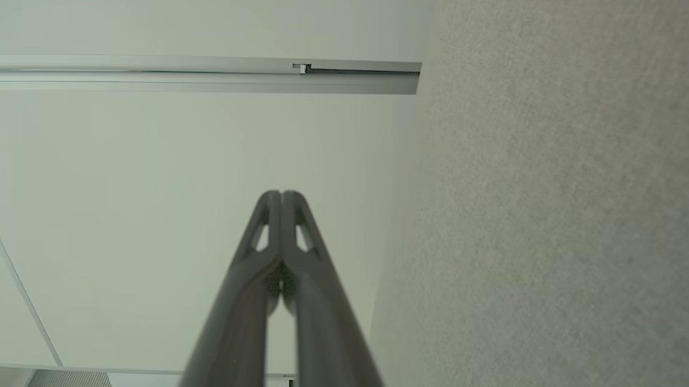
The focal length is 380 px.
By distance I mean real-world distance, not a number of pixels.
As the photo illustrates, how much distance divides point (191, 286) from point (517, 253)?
3.246 feet

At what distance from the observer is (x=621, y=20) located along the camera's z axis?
17.0 centimetres

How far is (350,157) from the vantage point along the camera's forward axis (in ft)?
2.80

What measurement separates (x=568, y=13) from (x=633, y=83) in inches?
2.16

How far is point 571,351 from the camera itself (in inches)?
8.04

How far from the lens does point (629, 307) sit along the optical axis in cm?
17.3

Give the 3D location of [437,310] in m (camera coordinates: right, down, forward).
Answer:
(0.083, 0.105, 0.361)

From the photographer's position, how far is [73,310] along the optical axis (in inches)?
41.87

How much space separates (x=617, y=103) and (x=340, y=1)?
1.942 ft

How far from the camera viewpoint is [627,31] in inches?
6.59

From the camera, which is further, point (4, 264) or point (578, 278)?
point (4, 264)

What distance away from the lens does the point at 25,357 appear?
1183 millimetres

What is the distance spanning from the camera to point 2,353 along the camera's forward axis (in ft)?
3.82

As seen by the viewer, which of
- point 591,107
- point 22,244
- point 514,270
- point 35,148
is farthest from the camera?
point 22,244

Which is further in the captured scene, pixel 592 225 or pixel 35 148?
pixel 35 148

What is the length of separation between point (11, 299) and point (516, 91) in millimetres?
1422

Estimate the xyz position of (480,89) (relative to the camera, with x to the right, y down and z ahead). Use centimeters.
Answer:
(9.6, -7.5, 28.3)

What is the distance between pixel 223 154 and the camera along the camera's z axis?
815mm

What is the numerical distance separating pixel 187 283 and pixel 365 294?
513 mm

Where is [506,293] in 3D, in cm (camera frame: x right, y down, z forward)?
(10.1, 6.3, 25.5)

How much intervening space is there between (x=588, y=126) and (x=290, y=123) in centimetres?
65.5

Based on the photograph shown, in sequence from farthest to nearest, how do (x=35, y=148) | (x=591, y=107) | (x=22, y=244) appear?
(x=22, y=244)
(x=35, y=148)
(x=591, y=107)

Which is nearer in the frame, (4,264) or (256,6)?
(256,6)
